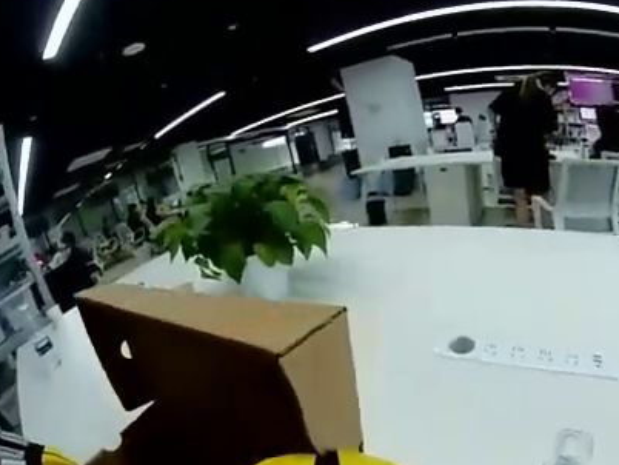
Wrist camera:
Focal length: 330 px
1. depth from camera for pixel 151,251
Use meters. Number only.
5.307
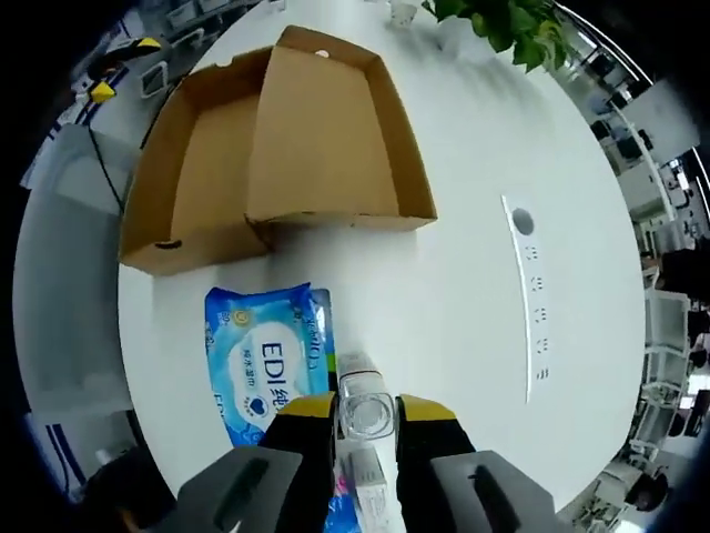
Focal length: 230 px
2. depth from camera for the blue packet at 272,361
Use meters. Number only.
0.182
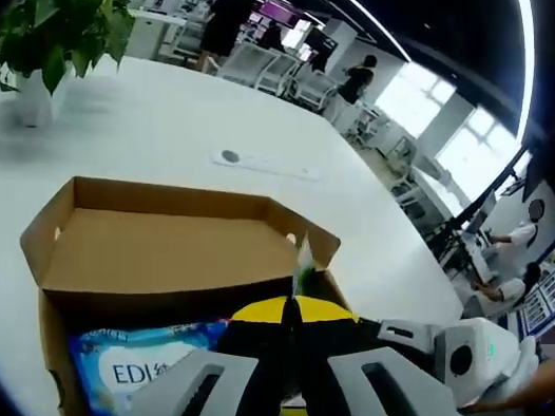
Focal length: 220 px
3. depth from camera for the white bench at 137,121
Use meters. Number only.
0.389
